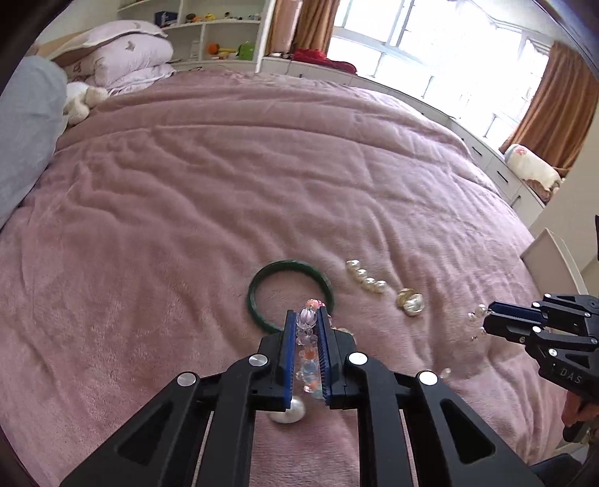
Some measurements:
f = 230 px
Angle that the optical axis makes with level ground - 48 degrees
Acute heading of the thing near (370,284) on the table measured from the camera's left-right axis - 40 degrees
